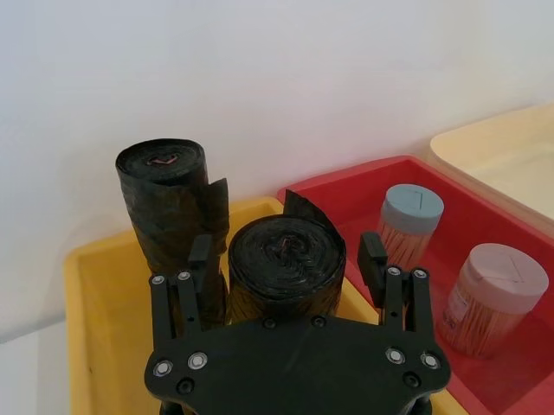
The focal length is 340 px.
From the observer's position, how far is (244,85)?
0.268 m

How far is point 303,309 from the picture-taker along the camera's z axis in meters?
0.129

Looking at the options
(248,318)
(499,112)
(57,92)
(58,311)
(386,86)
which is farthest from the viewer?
(499,112)

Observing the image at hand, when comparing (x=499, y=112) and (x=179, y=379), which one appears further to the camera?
(x=499, y=112)

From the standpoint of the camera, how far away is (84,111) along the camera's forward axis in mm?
226

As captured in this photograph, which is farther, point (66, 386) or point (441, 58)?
point (441, 58)

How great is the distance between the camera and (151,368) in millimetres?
112

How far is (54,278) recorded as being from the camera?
281 millimetres

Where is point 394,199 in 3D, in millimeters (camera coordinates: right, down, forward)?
(107, -9, 308)

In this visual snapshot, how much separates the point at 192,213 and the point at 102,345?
0.480 ft

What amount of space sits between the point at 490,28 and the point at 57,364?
0.557 meters

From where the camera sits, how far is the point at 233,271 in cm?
14.3

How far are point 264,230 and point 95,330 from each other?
0.592ft

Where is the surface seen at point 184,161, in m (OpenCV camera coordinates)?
(-0.051, -0.027, 0.190)

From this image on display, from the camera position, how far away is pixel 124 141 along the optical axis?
249 mm

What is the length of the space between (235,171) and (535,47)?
1.505 ft

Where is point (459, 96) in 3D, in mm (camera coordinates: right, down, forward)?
(233, -143, 430)

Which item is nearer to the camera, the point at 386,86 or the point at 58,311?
the point at 58,311

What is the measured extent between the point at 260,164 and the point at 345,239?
133 millimetres

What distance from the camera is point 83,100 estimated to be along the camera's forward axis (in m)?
0.223

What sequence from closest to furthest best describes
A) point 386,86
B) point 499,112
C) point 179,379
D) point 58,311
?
point 179,379 < point 58,311 < point 386,86 < point 499,112

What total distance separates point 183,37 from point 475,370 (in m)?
0.332

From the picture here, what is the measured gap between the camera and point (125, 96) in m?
0.233
